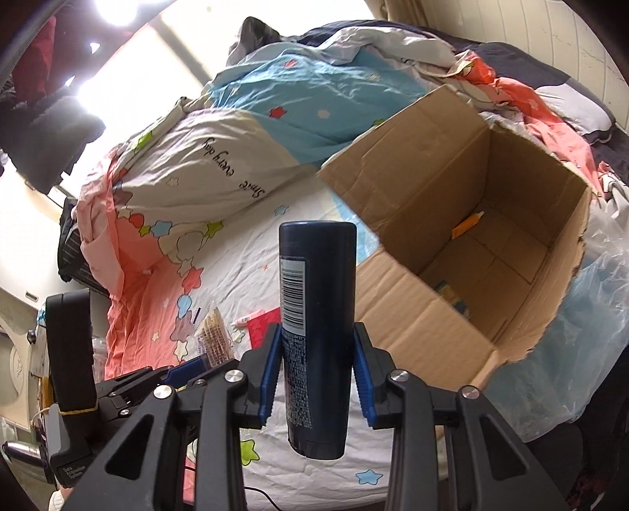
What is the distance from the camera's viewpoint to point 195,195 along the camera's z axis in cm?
50.8

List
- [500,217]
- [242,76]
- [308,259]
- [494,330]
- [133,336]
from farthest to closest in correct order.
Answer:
[133,336], [242,76], [500,217], [494,330], [308,259]

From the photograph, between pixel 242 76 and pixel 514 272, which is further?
pixel 242 76

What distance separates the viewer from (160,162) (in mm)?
484

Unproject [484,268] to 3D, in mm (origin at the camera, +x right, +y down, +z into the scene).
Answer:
(249, -1, 292)

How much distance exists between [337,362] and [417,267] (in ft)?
0.864

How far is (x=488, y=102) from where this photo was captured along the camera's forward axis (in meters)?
0.346

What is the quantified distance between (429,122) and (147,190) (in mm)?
615

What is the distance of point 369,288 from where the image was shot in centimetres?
19.0

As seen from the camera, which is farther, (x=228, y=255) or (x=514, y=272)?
(x=228, y=255)

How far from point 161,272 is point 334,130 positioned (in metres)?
0.622

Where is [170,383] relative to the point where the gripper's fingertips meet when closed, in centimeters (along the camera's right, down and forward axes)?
(-12.2, 6.0, 3.0)

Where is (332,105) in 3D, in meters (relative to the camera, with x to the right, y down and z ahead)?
(0.036, -0.344, 0.426)

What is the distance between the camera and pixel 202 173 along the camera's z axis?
48.2cm

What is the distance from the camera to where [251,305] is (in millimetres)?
445

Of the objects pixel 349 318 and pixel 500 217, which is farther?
pixel 500 217

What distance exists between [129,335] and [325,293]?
796 millimetres

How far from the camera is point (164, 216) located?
0.533 metres

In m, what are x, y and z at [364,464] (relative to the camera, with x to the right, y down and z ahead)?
(0.068, 0.273, 0.250)

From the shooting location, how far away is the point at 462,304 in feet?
0.885

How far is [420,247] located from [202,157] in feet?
1.616

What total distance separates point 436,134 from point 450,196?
7.8 cm

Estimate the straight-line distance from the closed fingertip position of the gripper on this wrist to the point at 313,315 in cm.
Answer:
3.8

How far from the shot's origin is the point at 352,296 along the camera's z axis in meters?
0.101

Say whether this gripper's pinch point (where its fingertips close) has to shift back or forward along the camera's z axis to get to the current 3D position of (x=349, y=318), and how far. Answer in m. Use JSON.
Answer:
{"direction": "back", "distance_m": 0.029}

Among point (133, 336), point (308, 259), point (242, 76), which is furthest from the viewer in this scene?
point (133, 336)

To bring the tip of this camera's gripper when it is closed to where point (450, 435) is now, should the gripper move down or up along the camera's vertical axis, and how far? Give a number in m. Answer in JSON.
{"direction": "down", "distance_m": 0.020}
